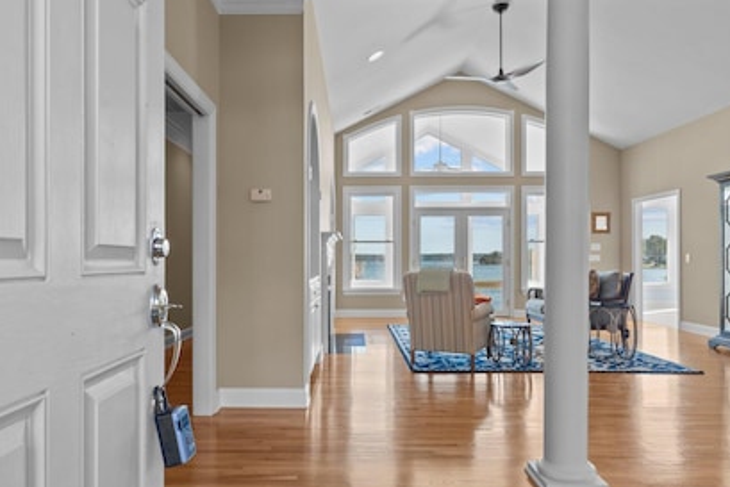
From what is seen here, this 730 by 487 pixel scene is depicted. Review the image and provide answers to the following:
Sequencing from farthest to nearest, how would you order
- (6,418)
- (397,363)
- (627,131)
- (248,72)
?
(627,131) → (397,363) → (248,72) → (6,418)

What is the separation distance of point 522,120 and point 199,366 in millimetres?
8053

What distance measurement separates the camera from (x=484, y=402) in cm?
405

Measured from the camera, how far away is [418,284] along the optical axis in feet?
16.9

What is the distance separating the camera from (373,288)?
10013 mm

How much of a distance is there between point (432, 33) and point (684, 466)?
5763 millimetres

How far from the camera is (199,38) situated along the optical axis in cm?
336

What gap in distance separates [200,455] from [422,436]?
120 centimetres

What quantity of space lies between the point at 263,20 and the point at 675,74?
216 inches

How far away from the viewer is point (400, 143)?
10.1m

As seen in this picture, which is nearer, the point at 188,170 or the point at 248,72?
the point at 248,72

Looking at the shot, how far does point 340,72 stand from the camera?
6644 mm

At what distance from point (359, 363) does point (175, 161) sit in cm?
332

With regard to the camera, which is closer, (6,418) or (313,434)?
(6,418)

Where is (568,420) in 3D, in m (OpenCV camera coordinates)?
(0.87, 0.76, 2.53)

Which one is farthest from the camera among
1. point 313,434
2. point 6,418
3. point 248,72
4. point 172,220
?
point 172,220

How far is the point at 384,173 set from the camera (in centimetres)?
1003

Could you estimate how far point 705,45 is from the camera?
251 inches

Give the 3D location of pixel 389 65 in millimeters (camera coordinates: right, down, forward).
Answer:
(303, -2217, 7418)

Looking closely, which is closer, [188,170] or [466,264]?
[188,170]

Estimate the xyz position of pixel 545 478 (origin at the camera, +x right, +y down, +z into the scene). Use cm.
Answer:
(77, 101, 250)

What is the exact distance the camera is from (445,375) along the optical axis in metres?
4.96

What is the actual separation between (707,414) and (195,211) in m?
3.52
